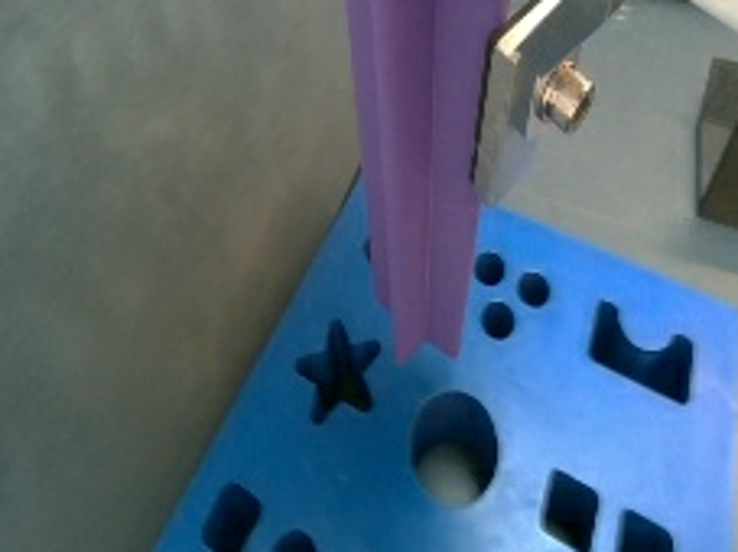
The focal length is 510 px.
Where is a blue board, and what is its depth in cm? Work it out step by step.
Position in the image: (573, 465)
Opposite edges: (235, 409), (736, 409)
Apparent span = 736 - 235 = 501 px
True span ≈ 24.9 cm
Distance from the camera = focal length * true span / apparent span = 510 * 24.9 / 501 = 25.3 cm
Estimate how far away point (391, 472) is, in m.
0.24
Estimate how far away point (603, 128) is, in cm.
42.4
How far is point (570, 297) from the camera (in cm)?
28.4
